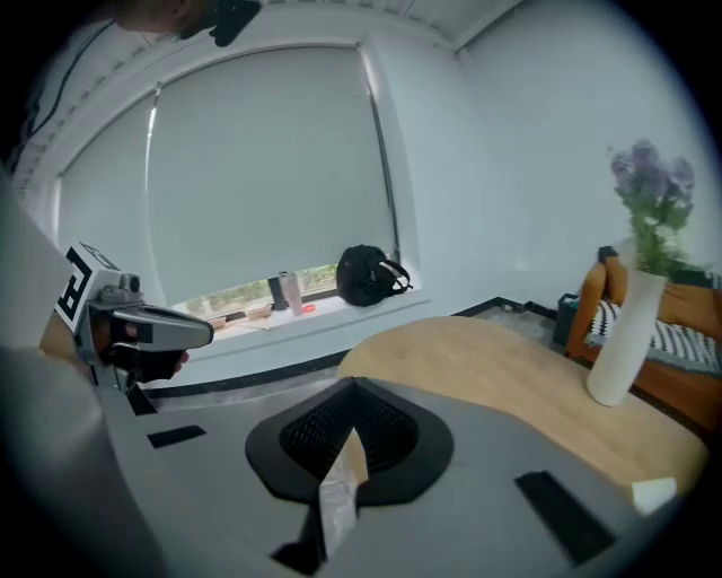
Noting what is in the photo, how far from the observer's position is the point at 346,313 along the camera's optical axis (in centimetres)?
98.3

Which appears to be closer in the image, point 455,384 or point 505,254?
point 455,384

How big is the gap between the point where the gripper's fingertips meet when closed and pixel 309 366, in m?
1.038

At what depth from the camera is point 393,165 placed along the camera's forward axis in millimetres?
990

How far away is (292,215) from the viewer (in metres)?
0.976

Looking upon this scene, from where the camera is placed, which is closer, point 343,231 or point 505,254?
point 343,231

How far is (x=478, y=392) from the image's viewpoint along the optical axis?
26.0 centimetres

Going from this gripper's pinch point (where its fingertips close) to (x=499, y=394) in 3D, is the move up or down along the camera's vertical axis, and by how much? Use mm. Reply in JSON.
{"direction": "down", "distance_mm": 135}

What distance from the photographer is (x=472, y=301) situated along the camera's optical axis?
129.4cm

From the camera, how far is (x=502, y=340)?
1.214 ft

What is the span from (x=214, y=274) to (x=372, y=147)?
138.0 cm

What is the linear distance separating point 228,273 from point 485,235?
1910 millimetres

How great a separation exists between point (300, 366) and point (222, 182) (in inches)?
49.77

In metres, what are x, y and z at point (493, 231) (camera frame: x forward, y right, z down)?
(1.171, 1.152, -0.530)

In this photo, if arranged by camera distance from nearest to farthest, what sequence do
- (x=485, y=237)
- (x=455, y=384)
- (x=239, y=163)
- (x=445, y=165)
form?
(x=455, y=384)
(x=239, y=163)
(x=445, y=165)
(x=485, y=237)

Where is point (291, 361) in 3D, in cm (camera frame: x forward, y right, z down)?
(97.1, -40.1, 41.2)

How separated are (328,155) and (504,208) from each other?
5.010 ft

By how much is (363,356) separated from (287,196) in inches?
40.30

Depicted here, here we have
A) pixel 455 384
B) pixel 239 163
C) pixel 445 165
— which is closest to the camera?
pixel 455 384

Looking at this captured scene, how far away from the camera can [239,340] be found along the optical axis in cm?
84.1

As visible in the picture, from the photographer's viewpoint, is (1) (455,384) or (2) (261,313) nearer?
(1) (455,384)

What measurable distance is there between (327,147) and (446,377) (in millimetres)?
1348

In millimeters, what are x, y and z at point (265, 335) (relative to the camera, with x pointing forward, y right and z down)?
(879, -513, 231)

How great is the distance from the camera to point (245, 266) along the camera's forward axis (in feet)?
3.168

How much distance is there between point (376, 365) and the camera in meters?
0.403

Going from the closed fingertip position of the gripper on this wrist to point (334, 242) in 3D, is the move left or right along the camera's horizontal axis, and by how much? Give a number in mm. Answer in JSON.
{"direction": "left", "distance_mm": 143}

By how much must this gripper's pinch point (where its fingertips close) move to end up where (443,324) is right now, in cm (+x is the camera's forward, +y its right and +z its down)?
(40.4, 28.6, 4.4)
